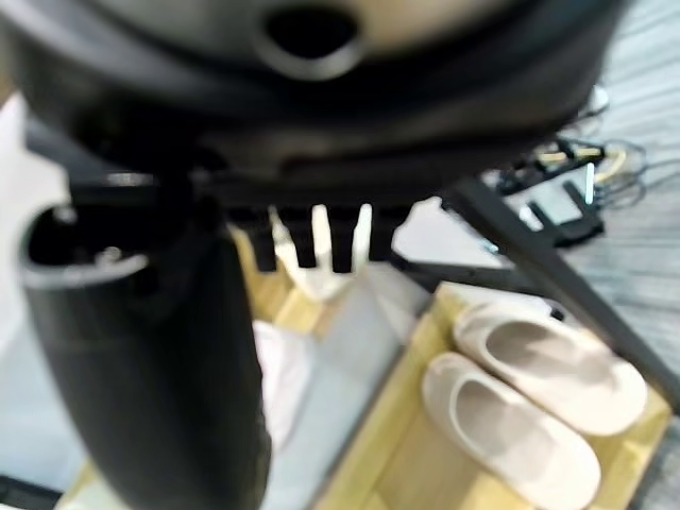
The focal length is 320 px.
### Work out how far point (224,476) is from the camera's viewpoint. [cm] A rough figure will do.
8

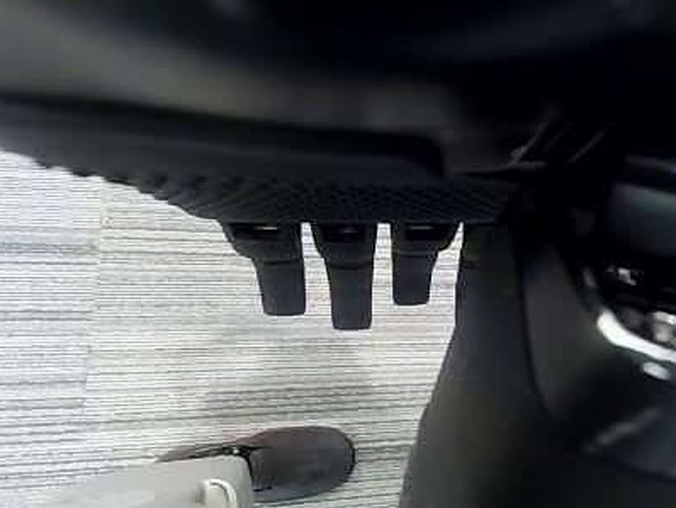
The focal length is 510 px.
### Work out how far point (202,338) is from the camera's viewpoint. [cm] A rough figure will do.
55

